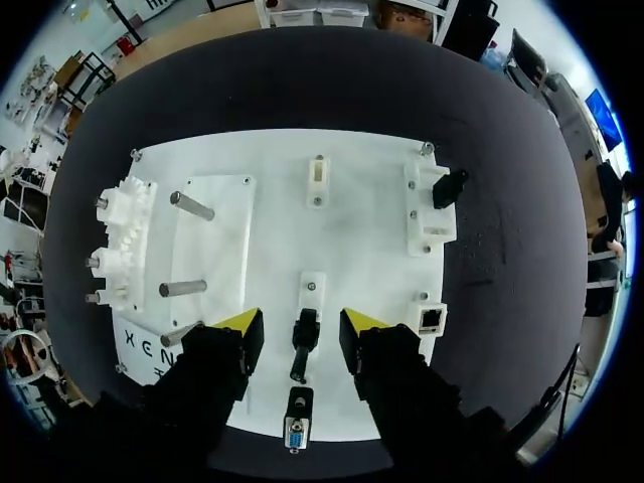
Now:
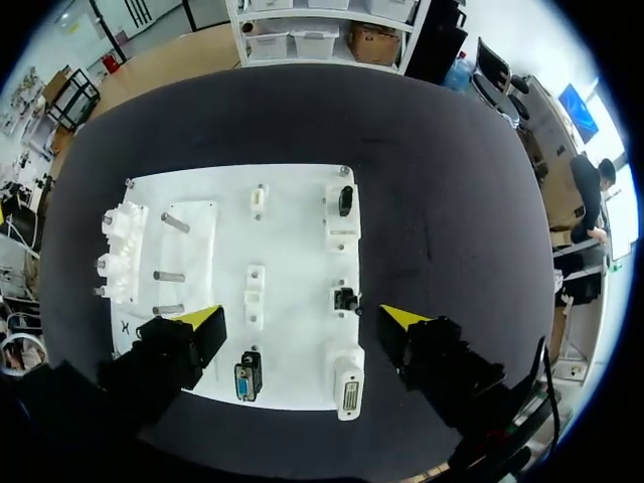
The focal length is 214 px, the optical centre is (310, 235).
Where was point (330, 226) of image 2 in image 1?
[423, 222]
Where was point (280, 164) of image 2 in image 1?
[343, 132]
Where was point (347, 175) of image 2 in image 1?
[429, 155]
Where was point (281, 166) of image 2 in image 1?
[345, 134]
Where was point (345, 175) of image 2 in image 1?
[427, 154]
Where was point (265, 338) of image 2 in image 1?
[319, 367]
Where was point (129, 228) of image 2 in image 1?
[131, 213]
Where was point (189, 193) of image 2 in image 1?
[214, 165]
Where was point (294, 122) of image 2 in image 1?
[353, 84]
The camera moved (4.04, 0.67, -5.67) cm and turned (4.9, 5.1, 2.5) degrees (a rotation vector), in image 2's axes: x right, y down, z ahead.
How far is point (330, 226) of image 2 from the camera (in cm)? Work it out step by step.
Match in image 1: (423, 222)
Lens distortion: too large to triangulate
Depth by eye ~ 18.0 cm
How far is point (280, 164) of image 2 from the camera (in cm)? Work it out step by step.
Match in image 1: (343, 132)
Lens distortion: too large to triangulate
Depth by eye ~ 21.6 cm
